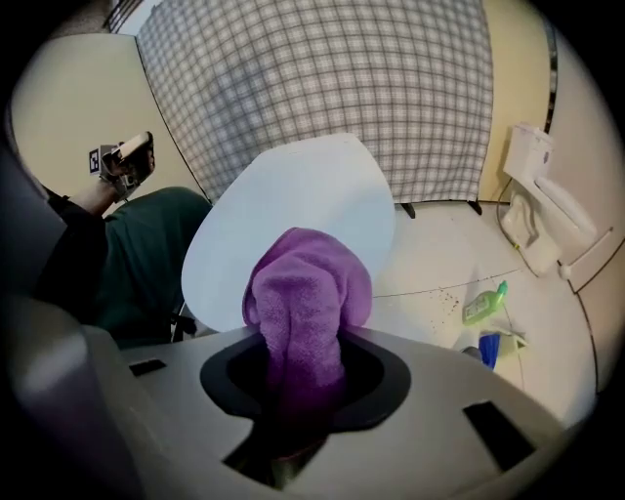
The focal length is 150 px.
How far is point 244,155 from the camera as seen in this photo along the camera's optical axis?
70.9 centimetres

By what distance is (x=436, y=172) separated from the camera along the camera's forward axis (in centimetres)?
65.6

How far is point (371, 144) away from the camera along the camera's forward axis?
61.0 cm

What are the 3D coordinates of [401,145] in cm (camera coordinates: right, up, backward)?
(45.9, 53.1, -59.0)

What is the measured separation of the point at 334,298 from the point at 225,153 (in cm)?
100.6

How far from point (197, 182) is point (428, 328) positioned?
1621 mm

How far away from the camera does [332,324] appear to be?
0.084 meters

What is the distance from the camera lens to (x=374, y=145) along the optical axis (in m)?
0.612

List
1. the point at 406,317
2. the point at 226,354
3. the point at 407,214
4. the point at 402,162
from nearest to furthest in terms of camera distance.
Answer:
the point at 226,354, the point at 406,317, the point at 402,162, the point at 407,214

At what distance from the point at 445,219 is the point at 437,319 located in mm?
627

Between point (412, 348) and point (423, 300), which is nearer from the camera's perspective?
point (412, 348)

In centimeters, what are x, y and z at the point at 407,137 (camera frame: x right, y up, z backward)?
(48.1, 56.2, -55.6)

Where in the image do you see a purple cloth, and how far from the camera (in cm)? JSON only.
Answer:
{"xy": [308, 294], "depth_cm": 8.8}

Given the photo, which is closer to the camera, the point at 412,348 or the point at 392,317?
the point at 412,348

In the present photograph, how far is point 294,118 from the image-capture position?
54.2cm

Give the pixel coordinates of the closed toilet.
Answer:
[565, 203]

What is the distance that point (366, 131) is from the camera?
0.568 m

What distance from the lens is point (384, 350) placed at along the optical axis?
0.062 metres

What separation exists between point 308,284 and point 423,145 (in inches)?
37.26
